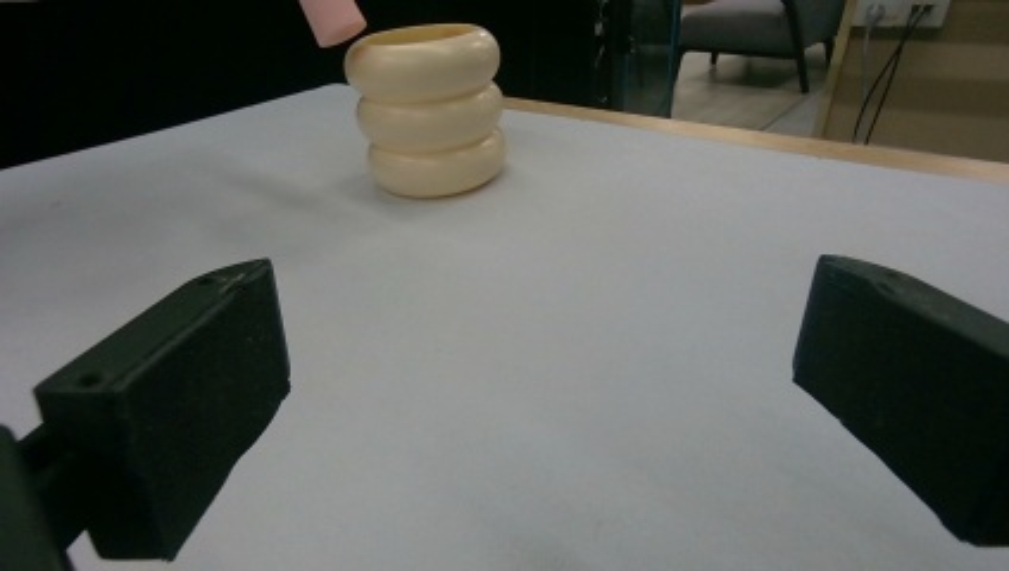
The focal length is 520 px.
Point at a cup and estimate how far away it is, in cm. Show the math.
Position in the image: (429, 110)
Edge pixels: (359, 116), (501, 105)
Apparent span = sqrt((501 - 359)**2 + (116 - 105)**2) = 142 px
Actual span ~ 9.5 cm
Depth = focal length * actual span / apparent span = 520 * 9.5 / 142 = 34.8 cm
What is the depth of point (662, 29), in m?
1.855
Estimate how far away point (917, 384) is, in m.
0.068
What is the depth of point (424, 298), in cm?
26.1
